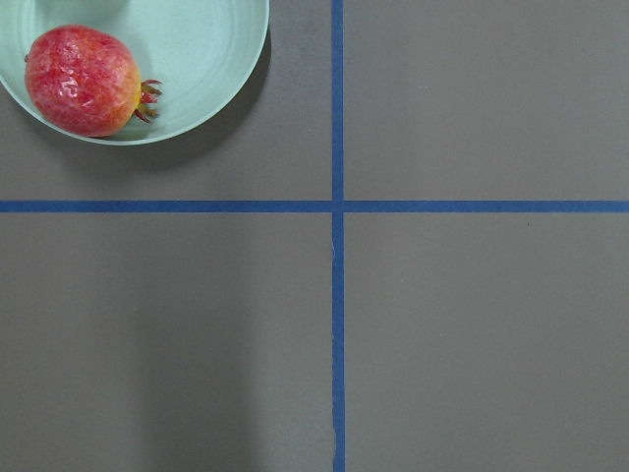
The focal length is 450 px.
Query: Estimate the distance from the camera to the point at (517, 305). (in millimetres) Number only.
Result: 394
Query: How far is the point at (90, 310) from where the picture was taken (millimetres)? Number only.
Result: 376
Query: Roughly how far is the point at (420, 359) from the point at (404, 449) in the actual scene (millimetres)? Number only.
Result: 77
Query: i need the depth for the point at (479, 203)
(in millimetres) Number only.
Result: 395
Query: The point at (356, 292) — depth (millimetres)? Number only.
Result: 387
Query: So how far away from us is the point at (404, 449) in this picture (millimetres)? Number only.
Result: 384
